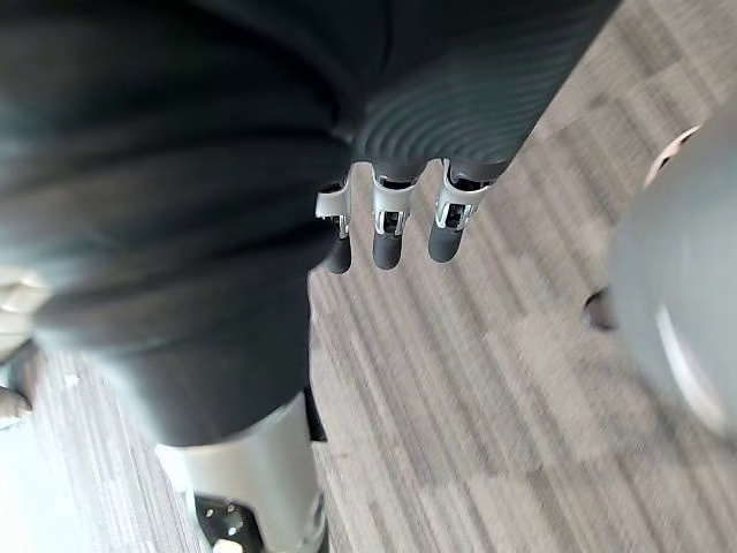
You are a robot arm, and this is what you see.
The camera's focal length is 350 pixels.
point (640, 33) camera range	470 millimeters
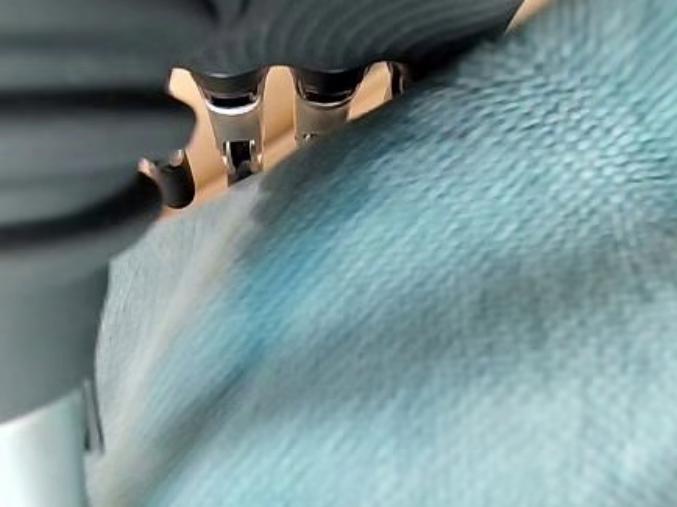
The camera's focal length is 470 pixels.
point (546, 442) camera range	82 millimeters
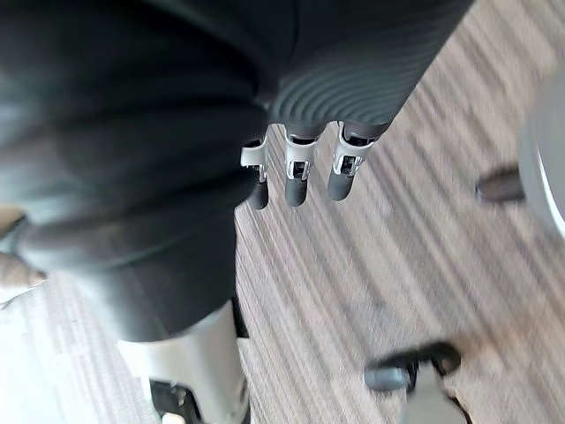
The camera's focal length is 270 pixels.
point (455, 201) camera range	510 millimeters
